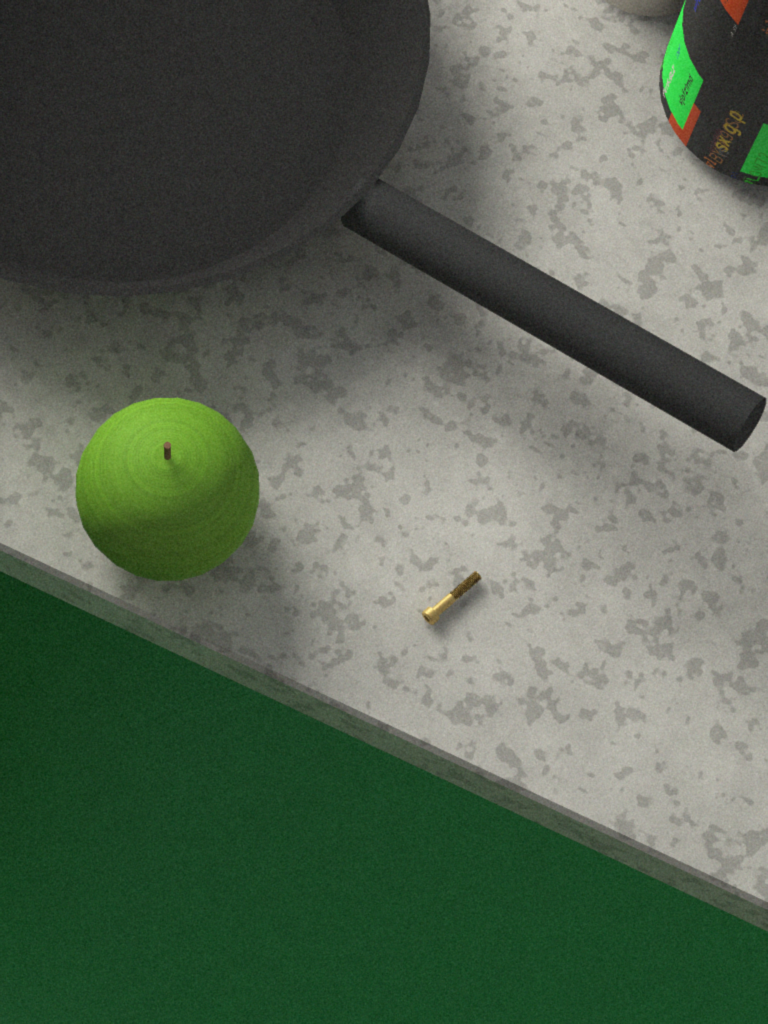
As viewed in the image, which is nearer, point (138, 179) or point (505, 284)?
point (505, 284)

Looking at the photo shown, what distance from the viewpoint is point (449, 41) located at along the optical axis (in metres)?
0.86

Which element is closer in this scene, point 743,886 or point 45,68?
point 743,886

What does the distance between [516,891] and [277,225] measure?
0.90 metres

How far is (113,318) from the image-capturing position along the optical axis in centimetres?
79.7

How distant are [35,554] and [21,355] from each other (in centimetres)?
8.0

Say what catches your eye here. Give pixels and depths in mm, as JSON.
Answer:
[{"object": "bolt", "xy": [450, 598], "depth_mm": 763}]

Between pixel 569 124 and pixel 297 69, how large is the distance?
4.41 inches

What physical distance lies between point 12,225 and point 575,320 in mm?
223

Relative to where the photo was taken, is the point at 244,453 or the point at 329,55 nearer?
the point at 244,453

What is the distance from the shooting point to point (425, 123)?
84.1 cm

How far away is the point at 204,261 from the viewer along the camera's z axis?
80.5cm

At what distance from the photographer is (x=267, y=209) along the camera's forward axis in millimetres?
816

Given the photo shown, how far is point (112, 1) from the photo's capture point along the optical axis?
0.84 m

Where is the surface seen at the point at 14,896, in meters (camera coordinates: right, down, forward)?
(-0.277, 0.288, 1.565)

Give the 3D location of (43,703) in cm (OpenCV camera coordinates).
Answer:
(-26.4, 14.8, 162.1)

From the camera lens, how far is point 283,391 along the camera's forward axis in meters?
0.79

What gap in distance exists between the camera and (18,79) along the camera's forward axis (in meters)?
0.83
